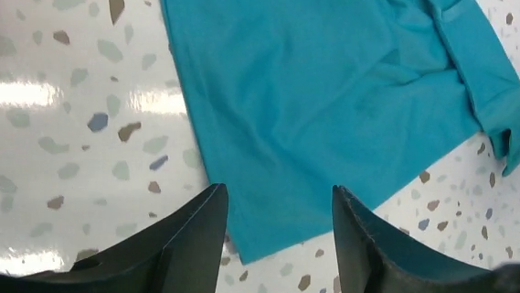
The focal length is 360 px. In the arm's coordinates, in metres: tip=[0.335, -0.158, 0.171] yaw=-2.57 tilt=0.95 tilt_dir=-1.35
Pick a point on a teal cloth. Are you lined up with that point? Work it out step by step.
Teal cloth: pixel (338, 60)
Going straight down, the gripper lands at: (198, 166)
Error right in the picture ~ 0.135 m
Error up in the picture ~ 0.103 m
Picture right, in the arm's axes = (cos(yaw), sin(yaw)) = (cos(-2.57), sin(-2.57)) = (-0.841, -0.541)
Picture up, in the arm's axes = (-sin(yaw), cos(yaw)) = (0.541, -0.841)
Move = error right * picture right + error up * picture up = 0.135 * (-0.841, -0.541) + 0.103 * (0.541, -0.841) = (-0.058, -0.160) m
Target = tip + move = (0.335, -0.158) + (-0.058, -0.160) = (0.277, -0.318) m
Distance to move = sqrt((-0.058)**2 + (-0.160)**2) = 0.170 m
Lined up (within 0.02 m)? 0.170 >= 0.02, so no
